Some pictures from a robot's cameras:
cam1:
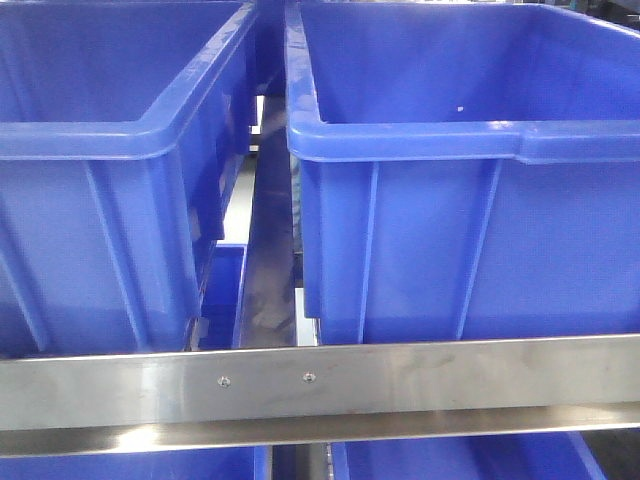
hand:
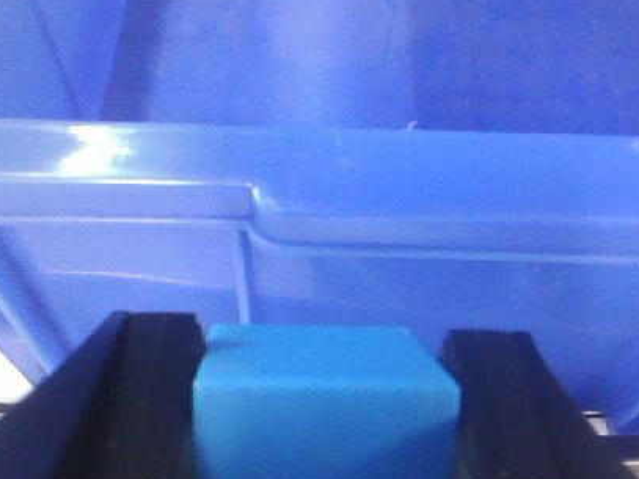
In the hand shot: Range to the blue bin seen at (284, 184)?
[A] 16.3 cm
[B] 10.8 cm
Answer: [A]
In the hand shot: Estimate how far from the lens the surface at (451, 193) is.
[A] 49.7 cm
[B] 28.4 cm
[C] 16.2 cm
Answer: [C]
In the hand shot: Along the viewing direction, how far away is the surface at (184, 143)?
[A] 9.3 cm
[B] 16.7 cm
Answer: [B]
